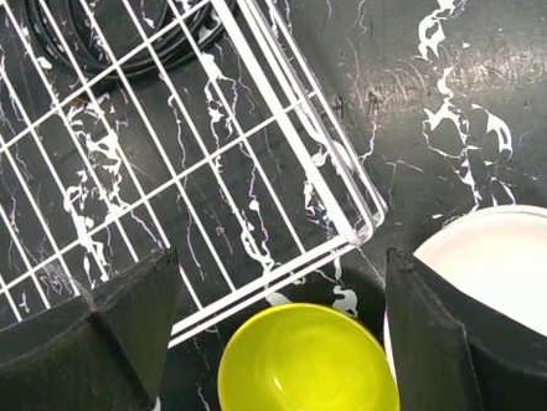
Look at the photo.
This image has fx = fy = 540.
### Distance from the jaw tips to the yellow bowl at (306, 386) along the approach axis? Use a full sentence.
Along the tool axis, the yellow bowl at (306, 386) sits beyond the tool tip by 5.7 cm.

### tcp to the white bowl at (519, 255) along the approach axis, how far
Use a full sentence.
To be level with the white bowl at (519, 255), the gripper must still advance 5.6 cm.

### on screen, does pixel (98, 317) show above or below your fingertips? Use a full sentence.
Pixel (98, 317) appears below the fingertips in the picture.

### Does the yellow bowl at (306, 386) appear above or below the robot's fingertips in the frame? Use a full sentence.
In the frame, the yellow bowl at (306, 386) is below the robot's fingertips.

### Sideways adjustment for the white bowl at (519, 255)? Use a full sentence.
Measured left/right from the fingertips, the white bowl at (519, 255) sits 10.7 cm right.

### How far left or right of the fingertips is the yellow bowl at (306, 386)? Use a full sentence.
Lining my fingers up with the yellow bowl at (306, 386) takes a sideways move of 0.9 cm right.

